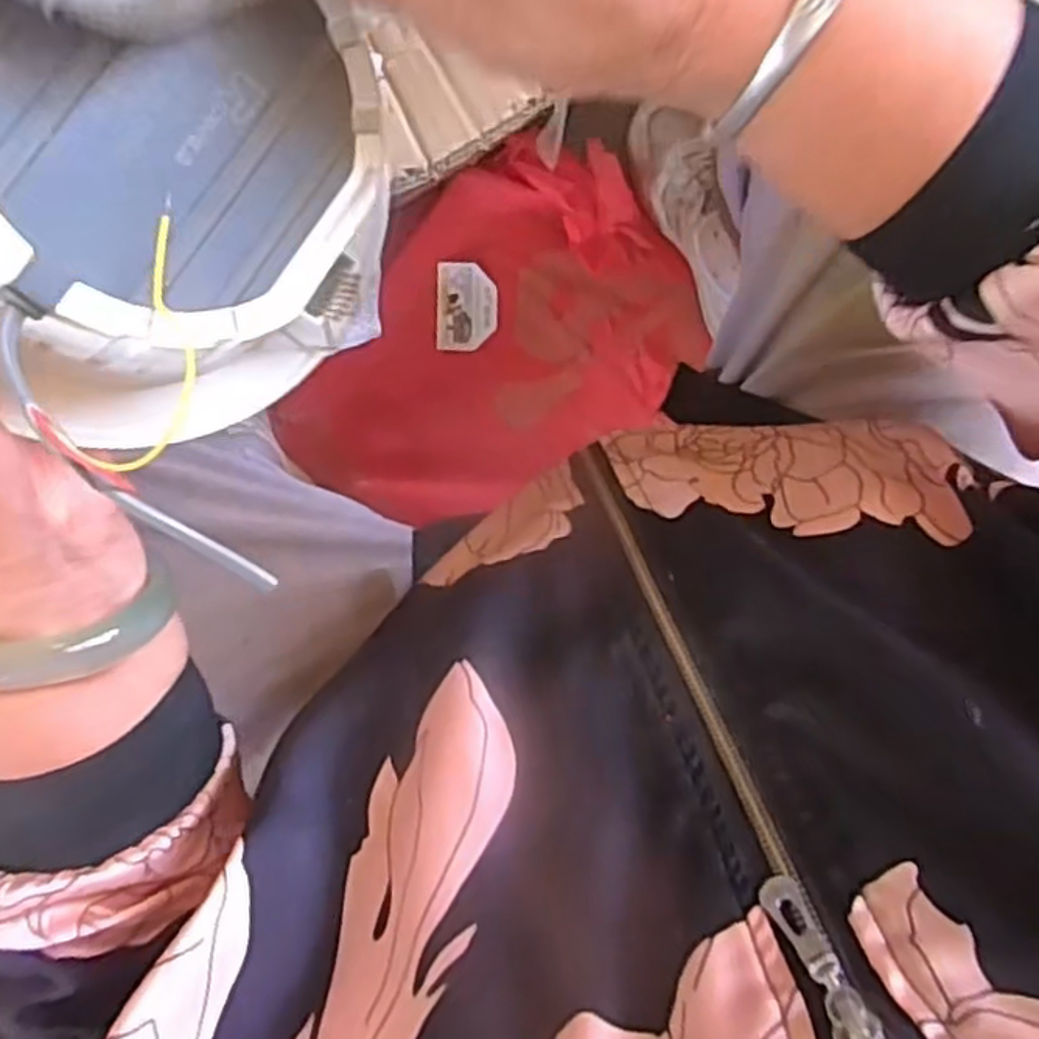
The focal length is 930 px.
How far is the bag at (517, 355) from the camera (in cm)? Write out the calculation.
Endpoints: (295, 466), (656, 227)
Actual span ≈ 39.2 cm
Apparent span = √((656 - 295)² + (466 - 227)²) = 433 px
Distance from the camera = focal length · actual span / apparent span = 930 · 39.2 / 433 = 84.2 cm
